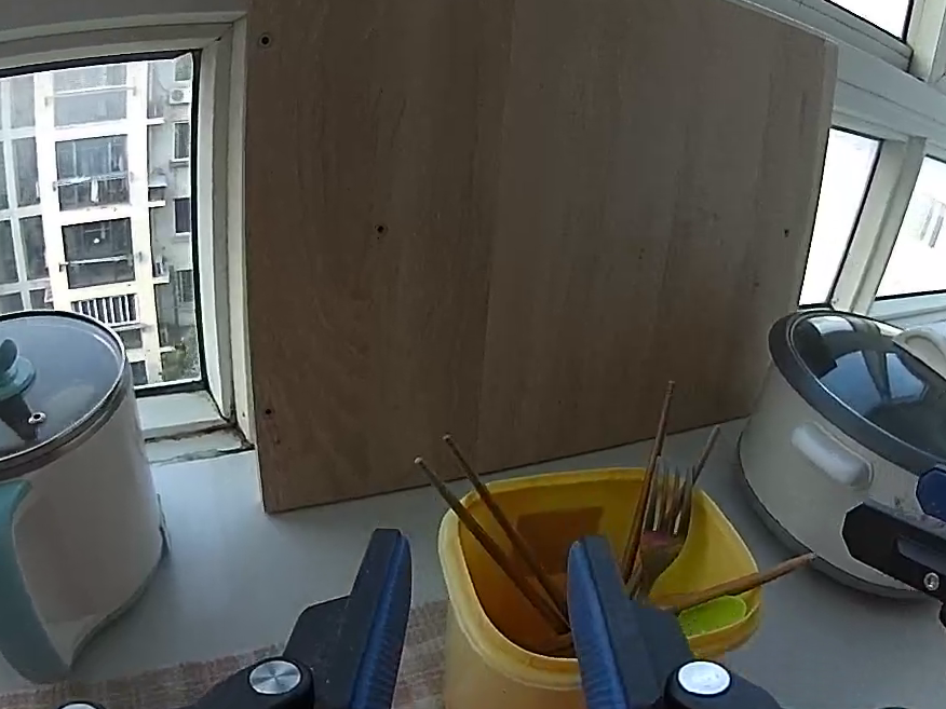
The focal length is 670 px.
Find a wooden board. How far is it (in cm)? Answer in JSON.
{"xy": [534, 181], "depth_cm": 46.2}
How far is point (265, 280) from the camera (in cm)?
40.4
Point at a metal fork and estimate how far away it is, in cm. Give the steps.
Position in the image: (672, 488)
Opposite edges: (656, 582), (676, 471)
Apparent size = √((676 - 656)² + (582 - 471)²) = 113 px
Real size ≈ 5.9 cm
Depth = focal length · real size / apparent size = 670 · 5.9 / 113 = 35.0 cm
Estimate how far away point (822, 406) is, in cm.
44.1
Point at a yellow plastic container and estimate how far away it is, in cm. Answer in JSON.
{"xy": [515, 703], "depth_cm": 26.4}
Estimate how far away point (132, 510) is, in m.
0.36
